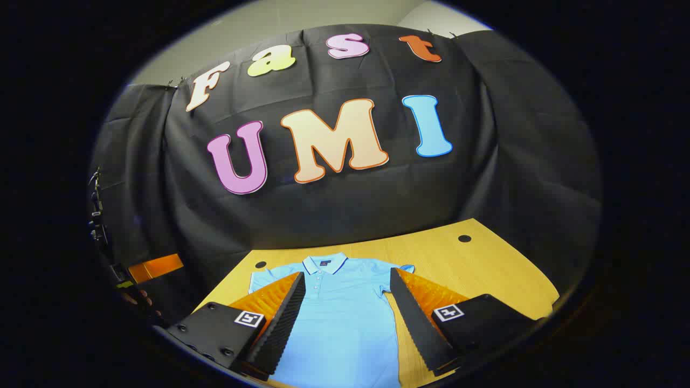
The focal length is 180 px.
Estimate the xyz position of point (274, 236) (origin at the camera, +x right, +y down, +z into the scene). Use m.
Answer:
(-0.312, 0.188, 0.696)

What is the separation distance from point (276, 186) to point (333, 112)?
38.4 centimetres

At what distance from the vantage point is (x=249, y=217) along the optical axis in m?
0.662

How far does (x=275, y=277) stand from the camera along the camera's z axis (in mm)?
533

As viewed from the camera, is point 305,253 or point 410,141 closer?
point 410,141

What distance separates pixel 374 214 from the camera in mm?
673

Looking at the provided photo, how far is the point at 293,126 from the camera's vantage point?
56.8 centimetres

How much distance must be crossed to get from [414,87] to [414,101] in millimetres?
84

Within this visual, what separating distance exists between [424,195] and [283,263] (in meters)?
0.648

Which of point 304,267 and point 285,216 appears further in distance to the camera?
point 285,216

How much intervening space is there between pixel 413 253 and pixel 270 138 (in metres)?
0.702

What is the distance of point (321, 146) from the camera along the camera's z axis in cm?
59.8

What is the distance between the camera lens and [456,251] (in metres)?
0.468

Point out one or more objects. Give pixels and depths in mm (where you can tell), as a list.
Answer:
- table [485, 263]
- sleeve [263, 280]: 511 mm

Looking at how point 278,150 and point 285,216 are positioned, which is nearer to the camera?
point 278,150

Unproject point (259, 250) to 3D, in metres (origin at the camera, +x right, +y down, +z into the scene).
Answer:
(-0.415, 0.287, 0.726)

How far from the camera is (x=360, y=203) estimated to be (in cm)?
66.1

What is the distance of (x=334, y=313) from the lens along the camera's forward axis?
1.136 ft
